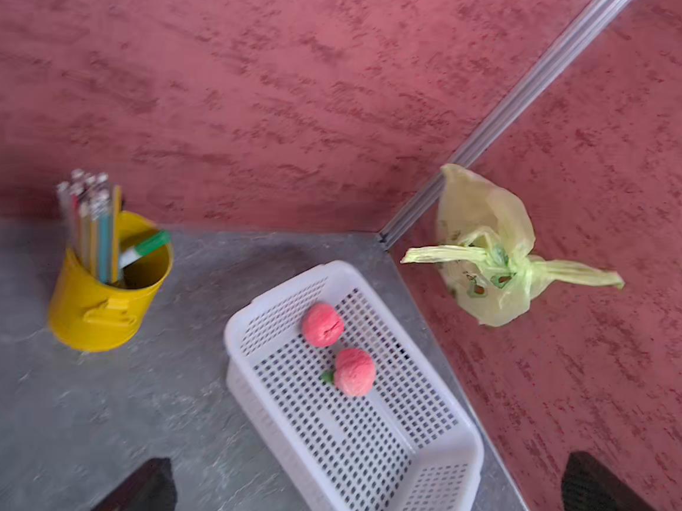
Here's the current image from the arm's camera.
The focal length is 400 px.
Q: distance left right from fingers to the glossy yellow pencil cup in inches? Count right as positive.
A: -10.6
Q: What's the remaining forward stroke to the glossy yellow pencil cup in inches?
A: 10.2
